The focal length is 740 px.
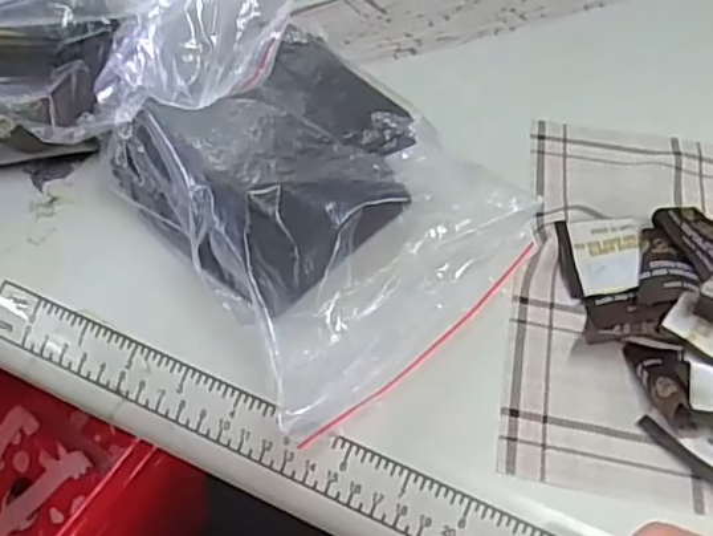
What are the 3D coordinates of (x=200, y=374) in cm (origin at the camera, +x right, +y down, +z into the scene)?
(-6.5, 4.4, 30.8)

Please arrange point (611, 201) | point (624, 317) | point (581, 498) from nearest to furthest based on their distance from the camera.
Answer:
1. point (581, 498)
2. point (624, 317)
3. point (611, 201)

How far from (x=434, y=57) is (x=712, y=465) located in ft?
0.874

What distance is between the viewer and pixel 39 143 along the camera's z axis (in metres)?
0.338

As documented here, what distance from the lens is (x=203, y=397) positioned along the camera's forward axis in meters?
0.308

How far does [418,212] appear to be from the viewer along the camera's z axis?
35.6 centimetres

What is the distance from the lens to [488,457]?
0.291m

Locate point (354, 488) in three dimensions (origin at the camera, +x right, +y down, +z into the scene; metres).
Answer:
(-0.001, 0.087, 0.294)

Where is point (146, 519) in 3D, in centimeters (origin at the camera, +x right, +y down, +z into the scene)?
(-21.5, 25.7, 76.1)

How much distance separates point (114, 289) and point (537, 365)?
0.603 ft

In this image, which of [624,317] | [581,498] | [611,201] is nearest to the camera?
[581,498]

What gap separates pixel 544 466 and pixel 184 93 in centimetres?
20.1

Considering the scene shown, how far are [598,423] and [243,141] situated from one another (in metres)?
0.186

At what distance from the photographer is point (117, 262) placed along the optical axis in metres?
0.328

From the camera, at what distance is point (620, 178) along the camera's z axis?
0.378 metres

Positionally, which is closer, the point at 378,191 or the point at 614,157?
the point at 378,191

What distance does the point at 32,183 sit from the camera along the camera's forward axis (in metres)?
0.357

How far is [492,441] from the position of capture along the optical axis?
296 mm

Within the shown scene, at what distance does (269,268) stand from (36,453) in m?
0.645

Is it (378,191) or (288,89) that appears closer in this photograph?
(378,191)

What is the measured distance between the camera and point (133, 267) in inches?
12.75

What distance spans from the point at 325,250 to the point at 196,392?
8.2cm
